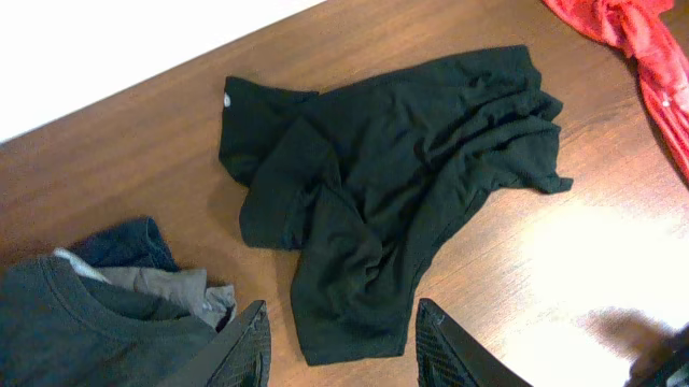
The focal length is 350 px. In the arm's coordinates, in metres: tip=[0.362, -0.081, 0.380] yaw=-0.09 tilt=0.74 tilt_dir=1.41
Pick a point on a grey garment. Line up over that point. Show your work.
Grey garment: pixel (92, 333)
Spot straight below the gripper: (326, 299)
Offset right in the image ≈ -0.241 m
Offset up in the image ≈ -0.036 m
Image right, in the arm's axes = (cos(yaw), sin(yaw)) = (cos(-0.09), sin(-0.09)) = (0.996, -0.090)
Image up, in the arm's axes = (-sin(yaw), cos(yaw)) = (0.090, 0.996)
Move = offset right · image right + offset up · image up = -0.241 · (0.996, -0.090) + (-0.036) · (0.090, 0.996) = (-0.243, -0.014) m
New position = tip + move = (0.362, -0.081) + (-0.243, -0.014) = (0.119, -0.095) m
Distance to move = √((-0.243)² + (-0.014)²) = 0.243 m
Already lined up (within 0.02 m)? 0.243 ≥ 0.02, so no
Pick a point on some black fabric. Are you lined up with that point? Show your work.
Black fabric: pixel (371, 161)
Spot straight below the gripper: (326, 299)
Offset right in the image ≈ 0.063 m
Offset up in the image ≈ 0.195 m
Image right, in the arm's axes = (cos(yaw), sin(yaw)) = (cos(-0.09), sin(-0.09)) = (0.996, -0.090)
Image up, in the arm's axes = (-sin(yaw), cos(yaw)) = (0.090, 0.996)
Move = offset right · image right + offset up · image up = 0.063 · (0.996, -0.090) + 0.195 · (0.090, 0.996) = (0.080, 0.189) m
New position = tip + move = (0.362, -0.081) + (0.080, 0.189) = (0.442, 0.108) m
Distance to move = √(0.080² + 0.189²) = 0.205 m
Lined up (within 0.02 m)? 0.205 ≥ 0.02, so no
